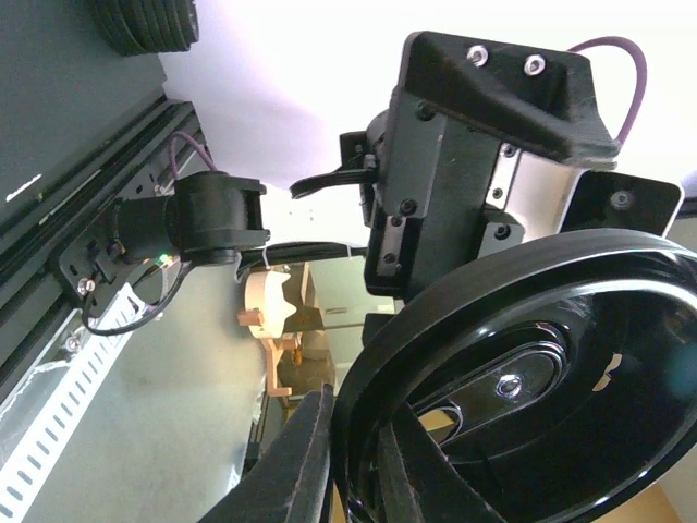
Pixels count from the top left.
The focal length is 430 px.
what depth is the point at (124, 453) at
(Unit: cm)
41.2 cm
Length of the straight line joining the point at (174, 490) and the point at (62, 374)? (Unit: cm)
23.2 cm
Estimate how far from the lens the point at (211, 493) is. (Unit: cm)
59.0 cm
